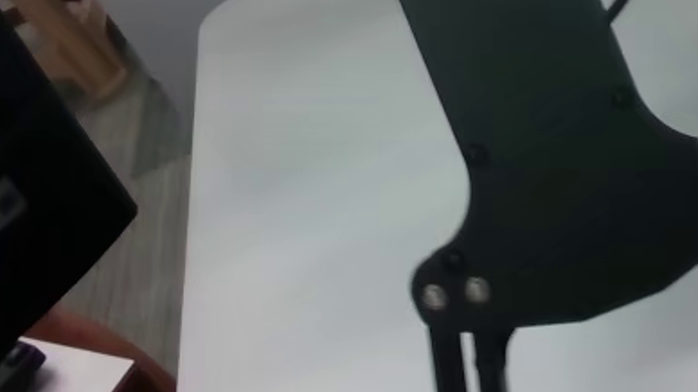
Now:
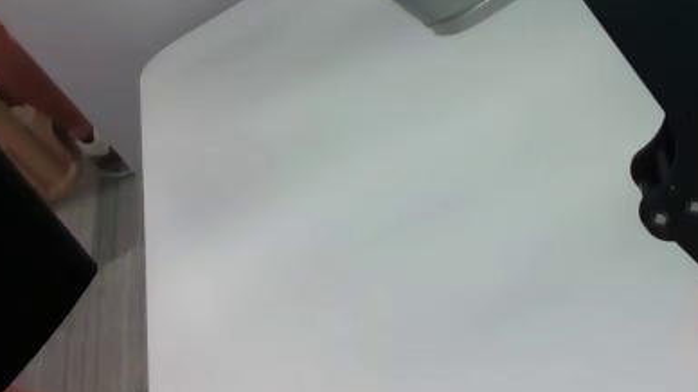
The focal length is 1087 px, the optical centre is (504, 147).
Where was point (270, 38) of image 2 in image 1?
[334, 8]
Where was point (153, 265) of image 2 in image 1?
[193, 241]
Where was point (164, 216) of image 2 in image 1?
[209, 189]
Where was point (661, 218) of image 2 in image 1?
moved
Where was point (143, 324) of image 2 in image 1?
[175, 239]
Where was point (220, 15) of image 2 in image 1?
out of view
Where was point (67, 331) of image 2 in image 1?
hidden
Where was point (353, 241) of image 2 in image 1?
[399, 253]
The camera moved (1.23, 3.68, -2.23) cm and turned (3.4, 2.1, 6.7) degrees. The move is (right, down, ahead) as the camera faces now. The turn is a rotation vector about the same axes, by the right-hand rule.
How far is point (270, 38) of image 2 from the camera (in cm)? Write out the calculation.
In image 1: (334, 8)
Lens distortion: small
Corrected for the turn = (334, 8) rotated by (-3.4, -2.1, -6.7) degrees = (283, 95)
Parallax in y = 95 - 38 = 57 px
Pixels from centre = 95 - 147 = -52 px
Depth = (focal length * move down - pixels from centre * move ahead) / parallax = (1087 * 3.68 - (-52) * (-2.23)) / 57 = (4000.16 - 115.96) / 57 = 3884.2 / 57 = 68.1 cm
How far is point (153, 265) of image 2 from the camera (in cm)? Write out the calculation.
In image 1: (193, 241)
Lens distortion: small
Corrected for the turn = (193, 241) rotated by (-3.4, -2.1, -6.7) degrees = (164, 346)
Parallax in y = 346 - 265 = 81 px
Pixels from centre = 346 - 147 = 199 px
Depth = (focal length * move down - pixels from centre * move ahead) / parallax = (1087 * 3.68 - 199 * (-2.23)) / 81 = (4000.16 - (-443.77)) / 81 = 4443.93 / 81 = 54.9 cm
